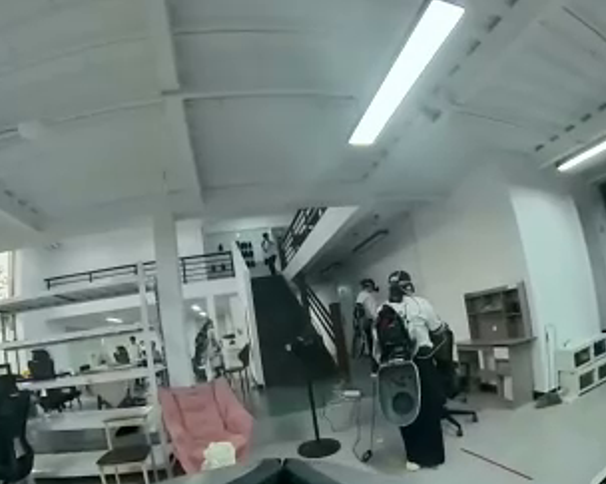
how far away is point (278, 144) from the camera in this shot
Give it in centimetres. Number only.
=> 284.6
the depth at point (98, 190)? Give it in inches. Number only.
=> 110.8
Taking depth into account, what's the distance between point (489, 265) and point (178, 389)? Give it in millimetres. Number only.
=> 3780
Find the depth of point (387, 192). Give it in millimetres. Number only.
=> 3894
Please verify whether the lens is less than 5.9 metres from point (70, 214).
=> Yes
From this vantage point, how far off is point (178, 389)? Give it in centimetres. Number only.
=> 227.0
